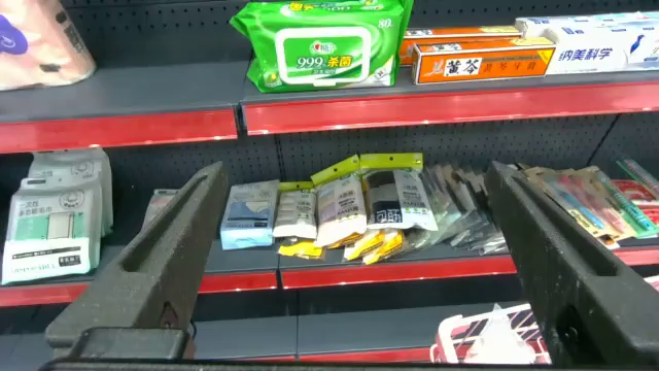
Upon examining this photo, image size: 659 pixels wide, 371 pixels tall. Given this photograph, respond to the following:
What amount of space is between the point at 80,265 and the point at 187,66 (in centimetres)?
52.4

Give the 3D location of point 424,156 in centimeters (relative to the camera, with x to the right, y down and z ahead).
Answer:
(25.7, -7.9, 89.5)

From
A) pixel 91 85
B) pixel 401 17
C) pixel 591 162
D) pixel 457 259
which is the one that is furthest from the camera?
pixel 591 162

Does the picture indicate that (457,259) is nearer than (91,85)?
No

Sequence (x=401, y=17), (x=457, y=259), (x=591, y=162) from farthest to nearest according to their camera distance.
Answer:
(x=591, y=162), (x=457, y=259), (x=401, y=17)

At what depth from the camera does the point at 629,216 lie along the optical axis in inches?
30.22

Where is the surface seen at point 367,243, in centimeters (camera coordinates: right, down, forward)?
(8.4, 12.4, 72.6)

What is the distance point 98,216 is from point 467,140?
0.925 m

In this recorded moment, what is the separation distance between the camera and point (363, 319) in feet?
3.348

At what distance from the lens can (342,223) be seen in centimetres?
74.3

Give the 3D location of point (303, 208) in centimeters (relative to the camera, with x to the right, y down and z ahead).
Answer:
(-6.0, 5.6, 82.7)

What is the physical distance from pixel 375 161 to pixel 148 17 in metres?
0.572

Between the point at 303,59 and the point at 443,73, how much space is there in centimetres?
19.1

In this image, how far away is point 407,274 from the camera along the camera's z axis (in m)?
0.743

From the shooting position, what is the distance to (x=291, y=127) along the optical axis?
1.511 ft

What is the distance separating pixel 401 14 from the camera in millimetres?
395

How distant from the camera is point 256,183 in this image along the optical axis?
0.899 m

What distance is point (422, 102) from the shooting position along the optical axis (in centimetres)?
45.2

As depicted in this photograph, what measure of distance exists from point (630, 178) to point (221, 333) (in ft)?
3.991

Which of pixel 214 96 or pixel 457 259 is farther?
pixel 457 259

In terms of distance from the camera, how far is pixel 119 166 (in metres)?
0.890

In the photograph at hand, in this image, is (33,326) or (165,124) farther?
(33,326)

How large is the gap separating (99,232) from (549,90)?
0.924 meters
